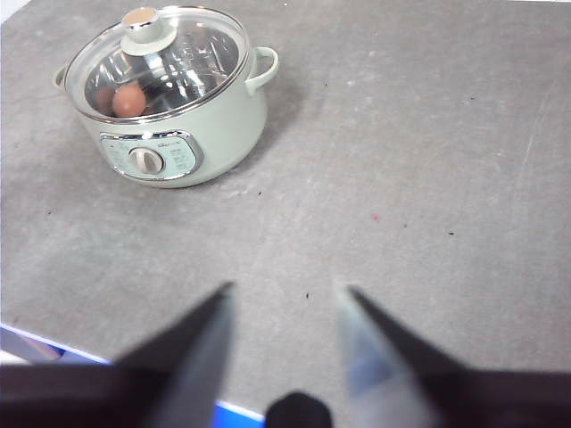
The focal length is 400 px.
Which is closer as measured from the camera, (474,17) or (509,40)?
(509,40)

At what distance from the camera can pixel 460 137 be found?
556 mm

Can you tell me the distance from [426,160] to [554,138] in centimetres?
17.1

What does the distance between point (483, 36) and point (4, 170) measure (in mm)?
804

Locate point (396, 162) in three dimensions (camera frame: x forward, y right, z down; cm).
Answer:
(54.6, 14.1, -6.8)

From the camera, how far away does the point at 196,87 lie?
614 mm

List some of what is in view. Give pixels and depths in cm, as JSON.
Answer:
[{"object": "reddish-brown egg", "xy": [130, 101], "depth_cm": 57.1}, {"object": "pot", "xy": [192, 143], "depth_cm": 48.1}]

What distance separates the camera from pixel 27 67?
0.789m

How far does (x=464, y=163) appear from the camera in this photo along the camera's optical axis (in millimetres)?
530

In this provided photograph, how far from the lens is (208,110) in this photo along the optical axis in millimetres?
469

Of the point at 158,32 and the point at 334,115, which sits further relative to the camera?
the point at 334,115

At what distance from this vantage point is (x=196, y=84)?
61.1 centimetres

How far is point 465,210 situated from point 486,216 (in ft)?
0.079

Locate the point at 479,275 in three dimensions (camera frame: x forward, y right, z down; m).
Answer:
(0.441, 0.204, 0.068)

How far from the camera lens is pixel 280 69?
0.693m

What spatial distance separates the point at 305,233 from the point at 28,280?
0.352m

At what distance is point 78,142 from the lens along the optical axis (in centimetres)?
64.6

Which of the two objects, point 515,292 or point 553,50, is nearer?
point 515,292
